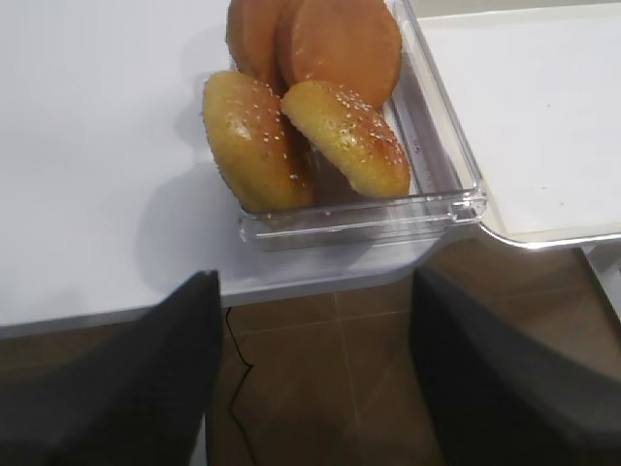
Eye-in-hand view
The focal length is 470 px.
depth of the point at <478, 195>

~256 millimeters

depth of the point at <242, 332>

~1100 millimeters

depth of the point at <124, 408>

~63 millimeters

